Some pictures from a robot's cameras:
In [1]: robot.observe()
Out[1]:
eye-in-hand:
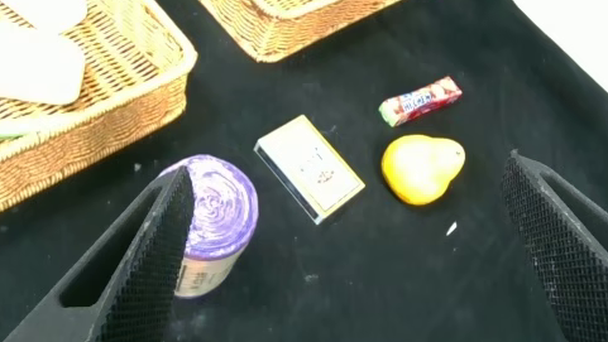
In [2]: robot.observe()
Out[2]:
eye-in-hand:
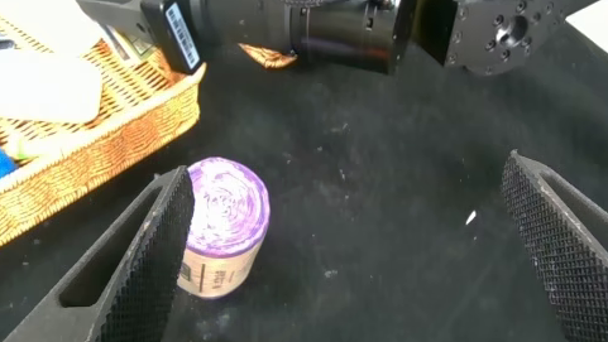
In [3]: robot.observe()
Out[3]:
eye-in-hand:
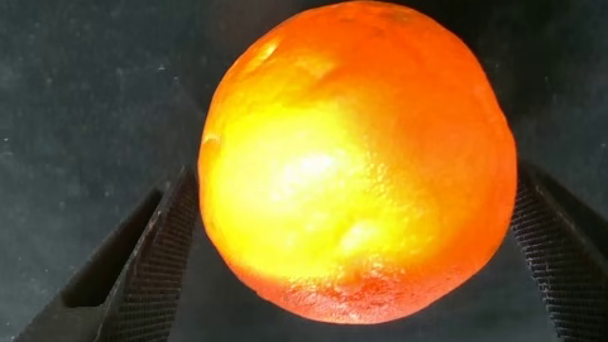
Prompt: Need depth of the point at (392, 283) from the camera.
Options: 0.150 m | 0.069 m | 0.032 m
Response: 0.069 m

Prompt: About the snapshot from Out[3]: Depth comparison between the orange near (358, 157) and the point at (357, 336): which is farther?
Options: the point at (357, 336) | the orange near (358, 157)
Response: the point at (357, 336)

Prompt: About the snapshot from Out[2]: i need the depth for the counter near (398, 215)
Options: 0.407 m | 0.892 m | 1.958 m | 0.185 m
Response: 0.407 m

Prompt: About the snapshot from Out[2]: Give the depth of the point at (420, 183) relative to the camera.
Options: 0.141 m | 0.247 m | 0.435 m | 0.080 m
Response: 0.435 m

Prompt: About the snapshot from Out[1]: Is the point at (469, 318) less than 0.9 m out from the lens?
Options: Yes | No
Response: Yes

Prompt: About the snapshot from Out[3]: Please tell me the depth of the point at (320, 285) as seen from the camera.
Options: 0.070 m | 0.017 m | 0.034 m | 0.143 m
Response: 0.070 m

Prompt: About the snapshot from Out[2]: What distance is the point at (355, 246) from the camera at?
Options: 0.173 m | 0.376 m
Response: 0.376 m

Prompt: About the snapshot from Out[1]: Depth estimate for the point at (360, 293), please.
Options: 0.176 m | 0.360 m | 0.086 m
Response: 0.360 m

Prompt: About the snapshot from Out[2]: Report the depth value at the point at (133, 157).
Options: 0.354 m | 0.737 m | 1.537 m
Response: 0.354 m

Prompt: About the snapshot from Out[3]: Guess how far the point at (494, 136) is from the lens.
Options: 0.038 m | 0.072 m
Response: 0.072 m

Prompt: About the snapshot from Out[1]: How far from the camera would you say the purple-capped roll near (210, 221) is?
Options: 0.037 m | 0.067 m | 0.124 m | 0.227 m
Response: 0.227 m

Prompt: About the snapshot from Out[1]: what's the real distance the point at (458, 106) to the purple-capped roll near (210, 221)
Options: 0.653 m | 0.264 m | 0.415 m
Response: 0.415 m

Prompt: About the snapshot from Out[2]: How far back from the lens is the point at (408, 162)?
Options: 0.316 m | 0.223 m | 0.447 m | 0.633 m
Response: 0.447 m

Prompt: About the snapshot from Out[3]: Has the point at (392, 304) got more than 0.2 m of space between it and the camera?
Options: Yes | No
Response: No

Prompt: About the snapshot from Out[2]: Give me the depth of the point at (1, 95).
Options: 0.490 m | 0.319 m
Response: 0.319 m

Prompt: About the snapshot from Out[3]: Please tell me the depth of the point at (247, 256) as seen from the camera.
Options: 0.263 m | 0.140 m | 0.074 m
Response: 0.074 m

